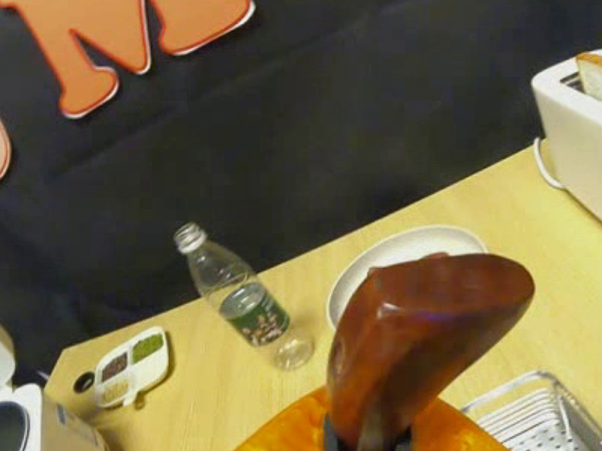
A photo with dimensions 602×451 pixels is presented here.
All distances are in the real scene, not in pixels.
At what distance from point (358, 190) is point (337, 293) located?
27.5 cm

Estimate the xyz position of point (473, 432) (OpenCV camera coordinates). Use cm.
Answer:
(4.2, 6.2, 10.8)

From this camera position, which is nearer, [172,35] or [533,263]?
[533,263]

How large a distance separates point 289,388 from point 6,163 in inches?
25.89

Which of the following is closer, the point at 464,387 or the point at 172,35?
the point at 464,387

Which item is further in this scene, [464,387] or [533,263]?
[533,263]

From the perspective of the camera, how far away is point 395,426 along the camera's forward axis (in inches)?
4.03

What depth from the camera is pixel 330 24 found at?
63.8 cm

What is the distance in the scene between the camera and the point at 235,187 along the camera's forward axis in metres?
0.794

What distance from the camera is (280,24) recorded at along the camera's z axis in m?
0.638

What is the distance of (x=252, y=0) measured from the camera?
61.6cm

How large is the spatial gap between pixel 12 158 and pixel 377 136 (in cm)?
64.5

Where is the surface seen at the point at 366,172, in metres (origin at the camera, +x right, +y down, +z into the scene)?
(0.107, -0.098, 0.779)

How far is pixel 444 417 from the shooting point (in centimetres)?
11.7

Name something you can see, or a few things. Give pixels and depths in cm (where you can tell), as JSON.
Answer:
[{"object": "small seasoning dish", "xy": [131, 364], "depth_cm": 71.4}, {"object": "wire holder", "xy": [545, 433]}, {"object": "plate", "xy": [386, 259]}, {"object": "spoon", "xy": [419, 342], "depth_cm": 7.8}]

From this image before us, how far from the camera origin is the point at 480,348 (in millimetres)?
82

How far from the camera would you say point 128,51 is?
2.147 feet

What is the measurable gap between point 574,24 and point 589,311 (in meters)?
0.547
